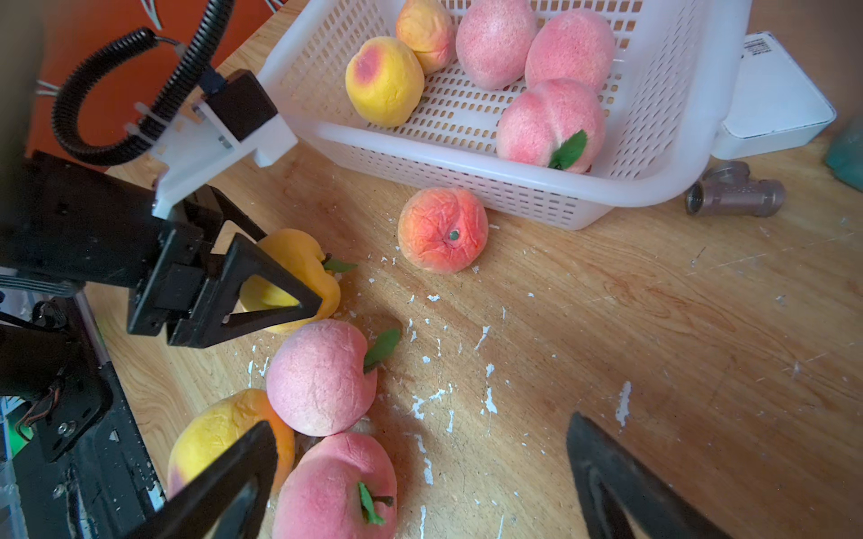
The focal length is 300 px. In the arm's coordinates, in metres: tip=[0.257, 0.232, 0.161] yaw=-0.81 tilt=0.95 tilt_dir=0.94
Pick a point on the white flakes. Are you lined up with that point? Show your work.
White flakes: at (488, 401)
Spot straight below the gripper: (471, 430)
Error right in the image ≈ 0.013 m
Error up in the image ≈ 0.018 m
Image right, in the arm's axes = (cos(yaw), sin(yaw)) = (cos(-0.81), sin(-0.81)) = (0.689, -0.724)
Image up, in the arm's axes = (-sin(yaw), cos(yaw)) = (0.724, 0.689)
Move = error right × image right + error up × image up = 0.013 × (0.689, -0.724) + 0.018 × (0.724, 0.689) = (0.022, 0.003) m
Target = tip + move = (0.257, 0.232) + (0.022, 0.003) = (0.279, 0.235) m
Length of the move = √(0.022² + 0.003²) = 0.022 m
Lined up (within 0.02 m)? 0.022 ≥ 0.02, so no
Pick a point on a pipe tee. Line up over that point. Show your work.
Pipe tee: at (736, 192)
Spot straight below the gripper: (471, 430)
Error right in the image ≈ 0.204 m
Error up in the image ≈ 0.146 m
Image right, in the arm's axes = (cos(yaw), sin(yaw)) = (cos(-0.81), sin(-0.81)) = (0.689, -0.724)
Image up, in the arm's axes = (-sin(yaw), cos(yaw)) = (0.724, 0.689)
Move = error right × image right + error up × image up = 0.204 × (0.689, -0.724) + 0.146 × (0.724, 0.689) = (0.246, -0.047) m
Target = tip + move = (0.257, 0.232) + (0.246, -0.047) = (0.503, 0.185) m
Length of the move = √(0.246² + (-0.047)²) = 0.250 m
Lined up before the move (within 0.02 m)? 0.250 ≥ 0.02, so no
